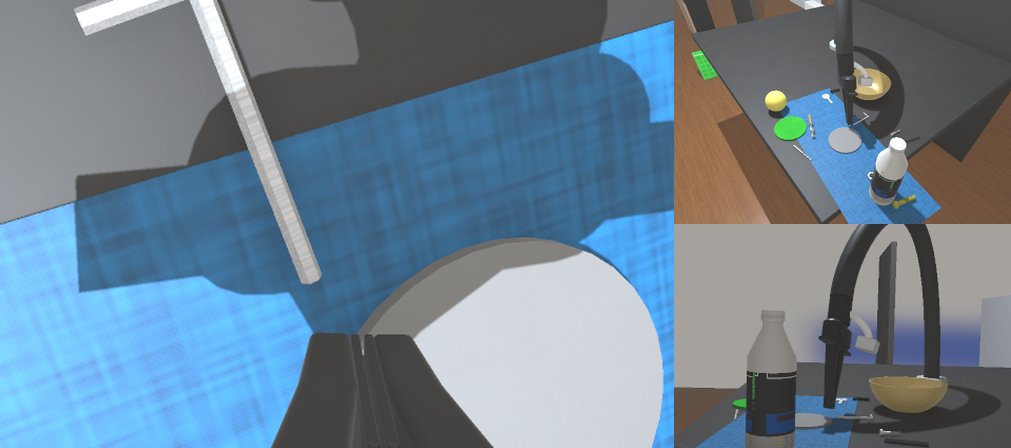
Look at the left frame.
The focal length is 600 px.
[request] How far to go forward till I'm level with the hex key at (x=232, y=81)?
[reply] 0.8 cm.
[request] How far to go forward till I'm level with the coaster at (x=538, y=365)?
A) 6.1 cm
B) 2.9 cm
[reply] B) 2.9 cm
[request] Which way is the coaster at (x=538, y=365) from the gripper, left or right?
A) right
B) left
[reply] A) right
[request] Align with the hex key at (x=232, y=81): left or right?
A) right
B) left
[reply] B) left
